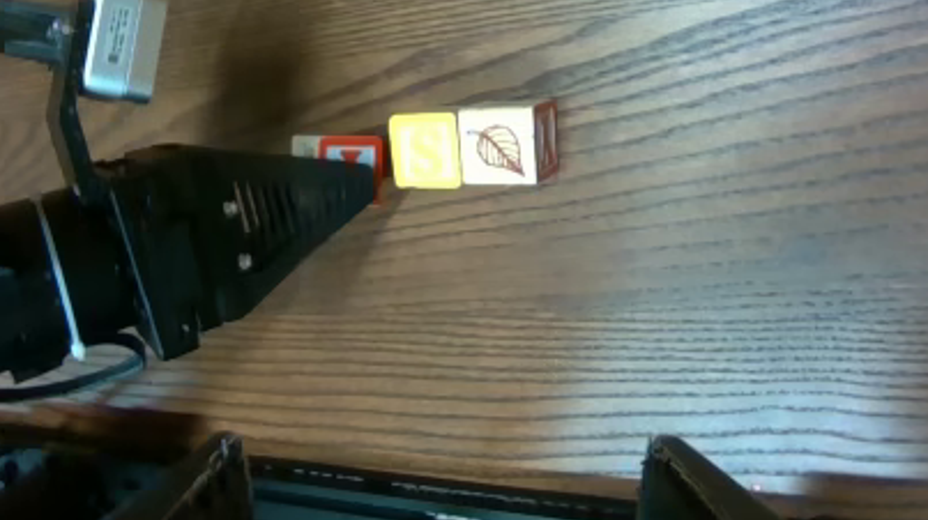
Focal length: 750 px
Q: If the gripper's fingertips can travel only 10 centimeters, is the leaf drawing out of reach? (Y/N)
A: Y
Q: In a straight line, is the yellow block at column 424, row 132 within 29 centimeters of where the gripper's fingertips are? (Y/N)
A: Y
